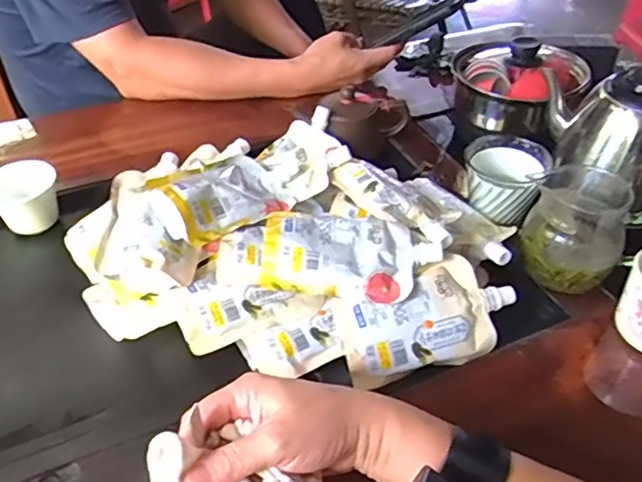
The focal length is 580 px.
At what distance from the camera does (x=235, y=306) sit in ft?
1.632

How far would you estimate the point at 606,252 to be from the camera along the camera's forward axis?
1.706 feet

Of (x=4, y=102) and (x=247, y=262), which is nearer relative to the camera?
(x=247, y=262)

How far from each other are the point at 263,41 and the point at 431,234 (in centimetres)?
77.7

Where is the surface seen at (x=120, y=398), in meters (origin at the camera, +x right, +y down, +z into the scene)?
(-0.170, 0.134, 0.488)

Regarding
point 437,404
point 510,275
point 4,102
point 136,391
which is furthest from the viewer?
point 4,102

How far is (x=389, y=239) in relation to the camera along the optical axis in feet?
1.660

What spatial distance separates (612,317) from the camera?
0.516 meters

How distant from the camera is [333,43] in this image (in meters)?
0.799

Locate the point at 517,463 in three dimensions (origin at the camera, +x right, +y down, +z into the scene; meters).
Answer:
(0.120, 0.136, 0.353)

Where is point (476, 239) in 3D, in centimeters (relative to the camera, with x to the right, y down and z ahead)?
(14.7, -0.2, 54.5)

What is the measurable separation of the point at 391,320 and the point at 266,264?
0.113 metres

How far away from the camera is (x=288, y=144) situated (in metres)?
0.703

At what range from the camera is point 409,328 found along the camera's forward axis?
0.475m

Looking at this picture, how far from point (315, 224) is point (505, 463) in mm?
246

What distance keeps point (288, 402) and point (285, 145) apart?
409 mm

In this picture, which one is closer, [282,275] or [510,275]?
[282,275]

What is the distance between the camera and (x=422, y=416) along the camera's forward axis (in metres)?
0.367

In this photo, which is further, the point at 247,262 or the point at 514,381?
the point at 247,262

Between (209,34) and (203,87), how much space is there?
45.3 cm

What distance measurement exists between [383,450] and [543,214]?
0.908 feet

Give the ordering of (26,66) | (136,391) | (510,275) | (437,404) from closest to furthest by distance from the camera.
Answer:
(437,404) → (136,391) → (510,275) → (26,66)

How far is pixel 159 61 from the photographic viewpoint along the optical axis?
79.3cm
